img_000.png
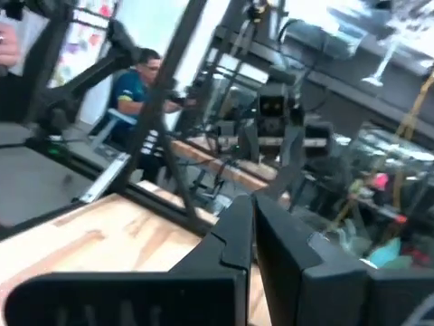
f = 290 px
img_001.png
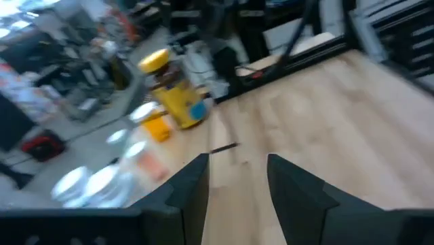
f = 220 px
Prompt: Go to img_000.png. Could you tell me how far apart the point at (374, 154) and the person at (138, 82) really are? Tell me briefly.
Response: 3.08 metres or so.

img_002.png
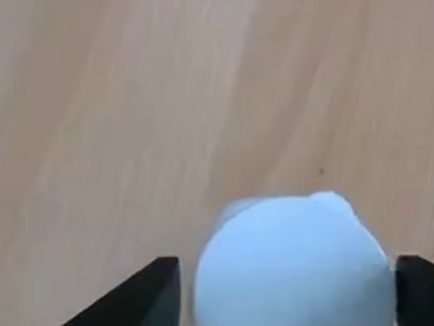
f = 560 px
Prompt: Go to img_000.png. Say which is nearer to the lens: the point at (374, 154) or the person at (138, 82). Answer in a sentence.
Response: It looks like the person at (138, 82) is nearer.

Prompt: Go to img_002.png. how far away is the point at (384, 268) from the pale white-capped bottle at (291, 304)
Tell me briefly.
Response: 0.02 metres

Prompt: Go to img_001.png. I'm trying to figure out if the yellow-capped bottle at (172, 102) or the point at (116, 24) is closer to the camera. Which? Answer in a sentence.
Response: The yellow-capped bottle at (172, 102) is closest.

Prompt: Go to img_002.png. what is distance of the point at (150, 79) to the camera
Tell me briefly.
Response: Estimated at 0.21 metres.

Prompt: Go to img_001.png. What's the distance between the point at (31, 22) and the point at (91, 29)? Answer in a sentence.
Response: My estimate is 0.87 metres.

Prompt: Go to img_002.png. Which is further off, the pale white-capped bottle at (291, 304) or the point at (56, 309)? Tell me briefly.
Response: The point at (56, 309), by depth.

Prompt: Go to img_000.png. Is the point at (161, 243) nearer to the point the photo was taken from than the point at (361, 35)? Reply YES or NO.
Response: YES.

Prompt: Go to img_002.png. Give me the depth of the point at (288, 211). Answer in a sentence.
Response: That's 0.10 metres.

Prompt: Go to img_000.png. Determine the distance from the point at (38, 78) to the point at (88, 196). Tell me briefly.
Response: Best guess: 3.26 metres.

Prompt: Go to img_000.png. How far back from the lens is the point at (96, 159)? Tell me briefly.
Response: Somewhere near 0.83 metres.

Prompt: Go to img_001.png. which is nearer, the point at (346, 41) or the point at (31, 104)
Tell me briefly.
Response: the point at (346, 41)

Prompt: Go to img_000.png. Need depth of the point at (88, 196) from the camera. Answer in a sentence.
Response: I'd say 0.67 metres.

